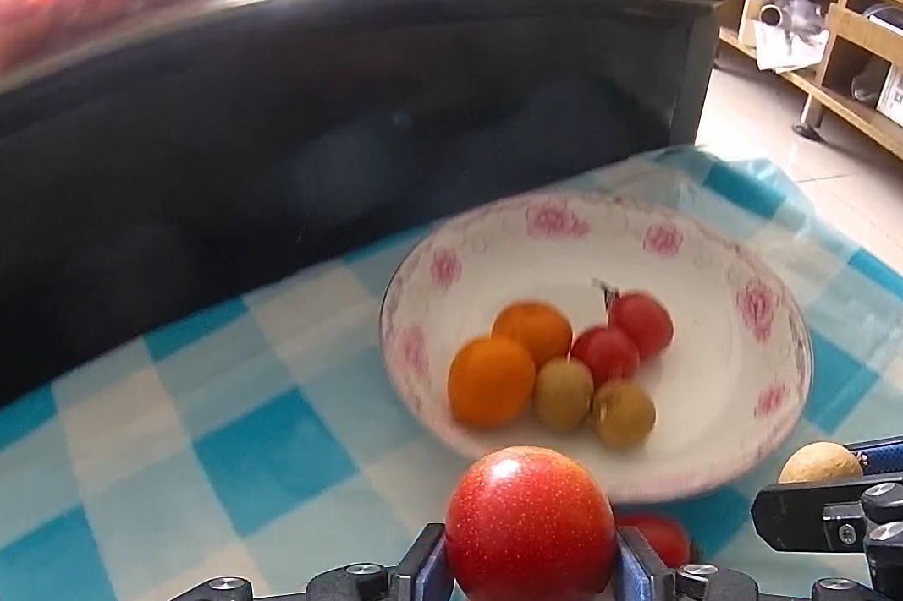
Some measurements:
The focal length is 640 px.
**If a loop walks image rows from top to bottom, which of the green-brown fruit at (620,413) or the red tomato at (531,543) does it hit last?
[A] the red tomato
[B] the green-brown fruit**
[A]

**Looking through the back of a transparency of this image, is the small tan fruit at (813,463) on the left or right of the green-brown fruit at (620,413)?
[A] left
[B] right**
[A]

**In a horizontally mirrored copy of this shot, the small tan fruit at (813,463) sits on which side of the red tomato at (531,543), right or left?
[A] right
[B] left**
[B]

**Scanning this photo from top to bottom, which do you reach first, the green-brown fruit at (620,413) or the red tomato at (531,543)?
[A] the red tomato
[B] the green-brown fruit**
[B]

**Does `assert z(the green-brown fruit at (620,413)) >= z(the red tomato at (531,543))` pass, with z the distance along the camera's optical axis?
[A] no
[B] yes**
[B]

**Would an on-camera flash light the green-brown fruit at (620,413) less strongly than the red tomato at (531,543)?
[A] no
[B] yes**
[B]

